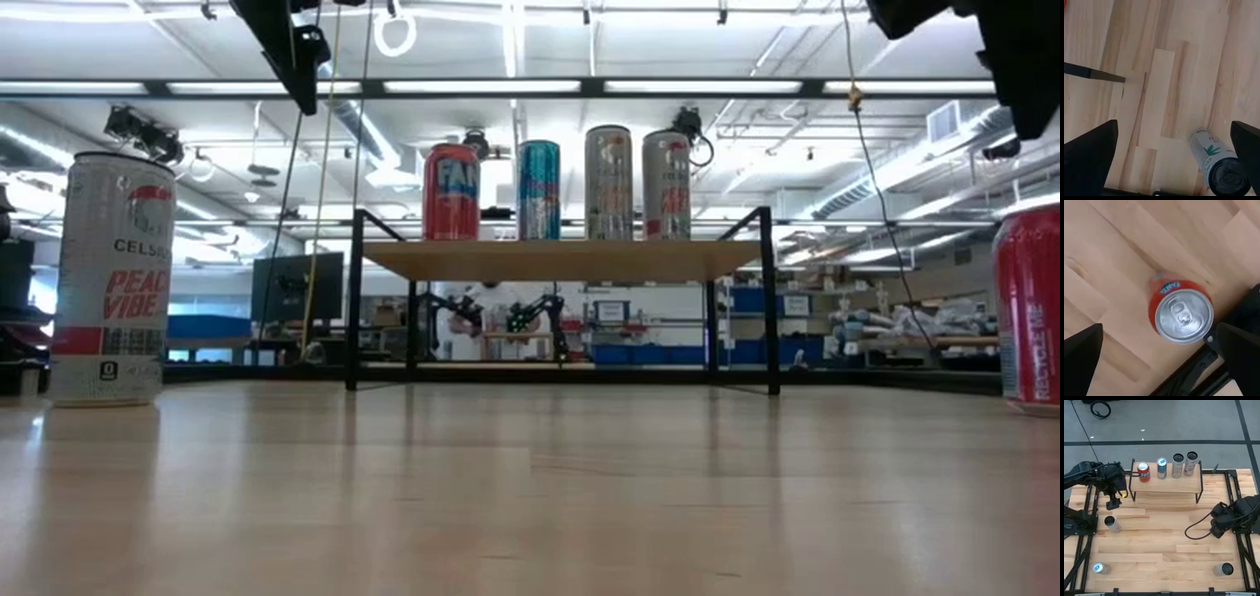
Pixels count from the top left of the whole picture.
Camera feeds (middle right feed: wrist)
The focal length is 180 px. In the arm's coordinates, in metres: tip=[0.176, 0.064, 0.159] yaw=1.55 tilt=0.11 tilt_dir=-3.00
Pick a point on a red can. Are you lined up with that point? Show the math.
Red can: at (1182, 311)
Spot straight below the gripper: (1158, 306)
Error right in the image ~ 0.022 m
Error up in the image ~ -0.004 m
Image right, in the arm's axes = (cos(yaw), sin(yaw)) = (cos(1.55), sin(1.55)) = (0.021, 1.000)
Image up, in the arm's axes = (-sin(yaw), cos(yaw)) = (-1.000, 0.021)
Move = error right * image right + error up * image up = 0.022 * (0.021, 1.000) + (-0.004) * (-1.000, 0.021) = (0.004, 0.022) m
New position = tip + move = (0.176, 0.064) + (0.004, 0.022) = (0.180, 0.086) m
Length of the move = sqrt(0.004**2 + 0.022**2) = 0.022 m
Lined up (within 0.02 m)? 0.022 >= 0.02, so no
